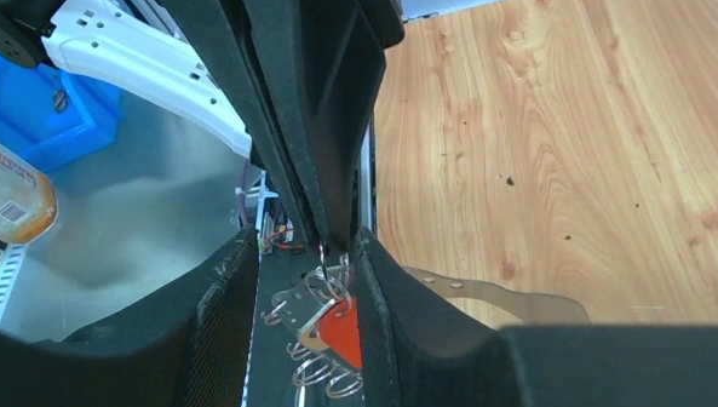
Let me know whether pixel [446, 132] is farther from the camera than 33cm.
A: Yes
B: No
A: Yes

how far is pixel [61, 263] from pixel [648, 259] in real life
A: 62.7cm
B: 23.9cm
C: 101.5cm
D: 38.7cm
A: 62.7cm

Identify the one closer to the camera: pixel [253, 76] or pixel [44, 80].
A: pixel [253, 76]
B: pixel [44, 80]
A: pixel [253, 76]

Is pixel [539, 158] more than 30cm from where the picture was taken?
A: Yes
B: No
A: Yes

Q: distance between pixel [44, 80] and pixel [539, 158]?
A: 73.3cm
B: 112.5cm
A: 73.3cm

